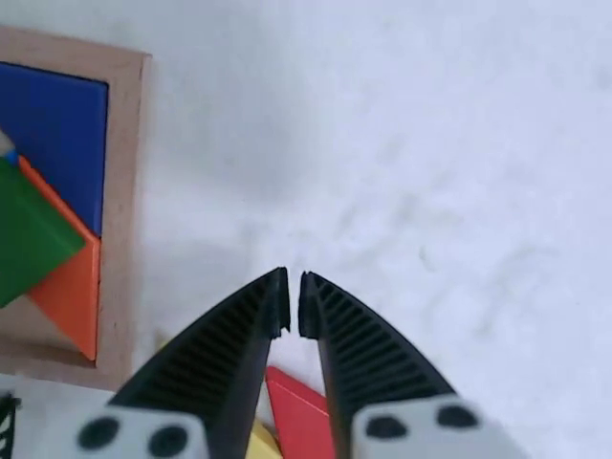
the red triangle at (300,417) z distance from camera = 16.7 cm
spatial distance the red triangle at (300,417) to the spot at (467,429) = 10.6 cm
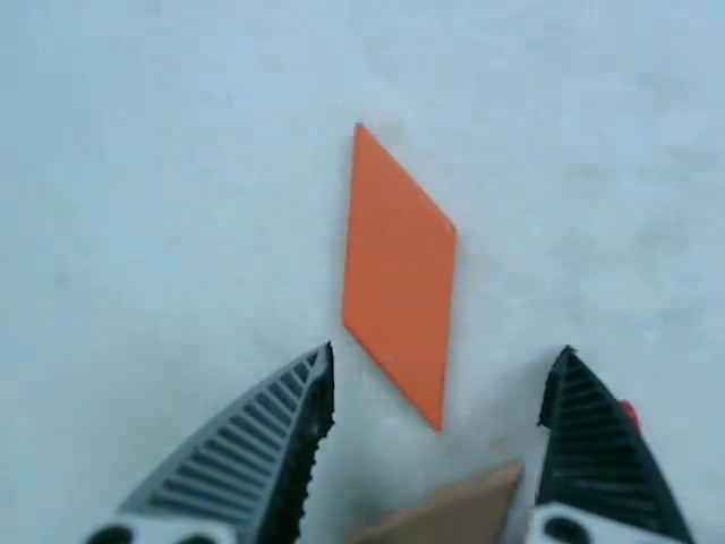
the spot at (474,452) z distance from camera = 12.4 cm
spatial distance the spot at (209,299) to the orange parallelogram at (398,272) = 5.2 cm
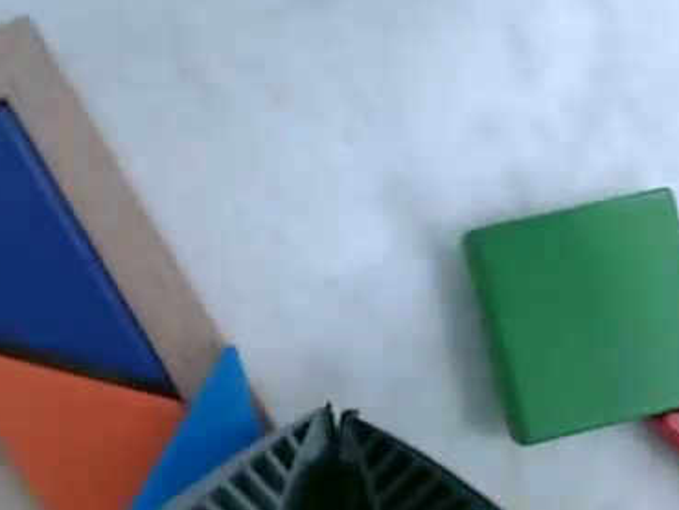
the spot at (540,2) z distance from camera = 14.5 cm
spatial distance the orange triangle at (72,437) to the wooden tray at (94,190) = 3.7 cm
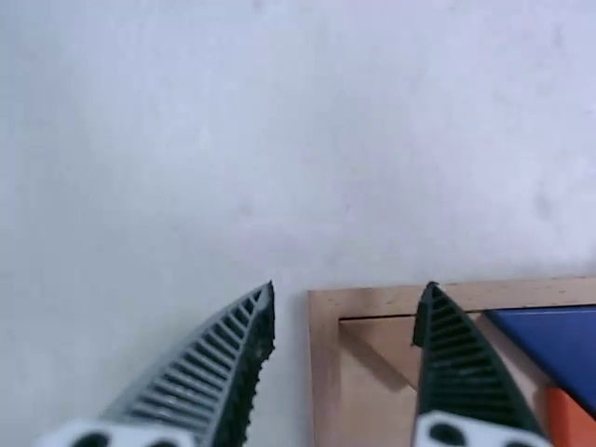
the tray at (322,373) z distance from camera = 14.3 cm
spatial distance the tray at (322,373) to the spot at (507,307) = 6.8 cm
